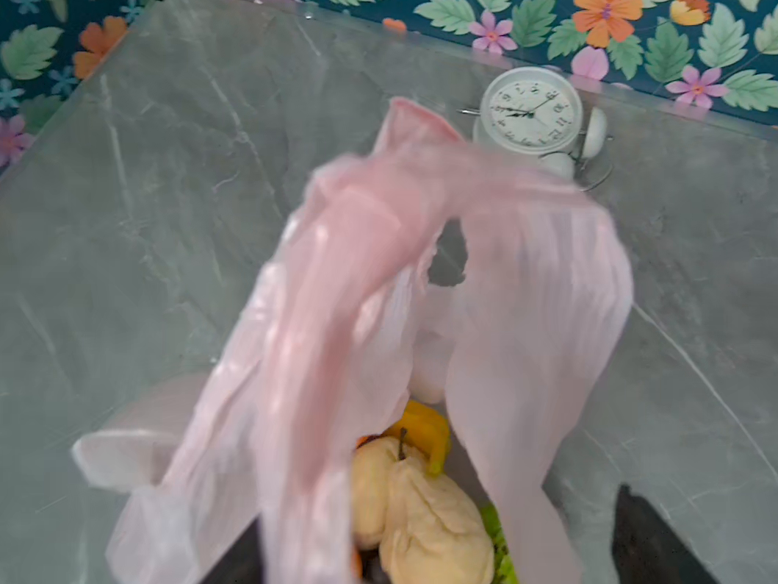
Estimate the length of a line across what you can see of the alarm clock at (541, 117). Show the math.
Actual span ≈ 12.8 cm
Endpoints: (483, 95), (604, 141)
Apparent span = √((604 - 483)² + (141 - 95)²) = 129 px
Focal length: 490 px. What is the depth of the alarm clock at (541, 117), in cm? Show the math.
Depth = focal length × actual span / apparent span = 490 × 12.8 / 129 = 48.6 cm
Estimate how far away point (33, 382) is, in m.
0.43
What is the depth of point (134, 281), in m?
0.47
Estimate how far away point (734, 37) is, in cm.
50.6
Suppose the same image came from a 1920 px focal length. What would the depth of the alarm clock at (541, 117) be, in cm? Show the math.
Depth = focal length × actual span / apparent span = 1920 × 12.8 / 129 = 190.5 cm
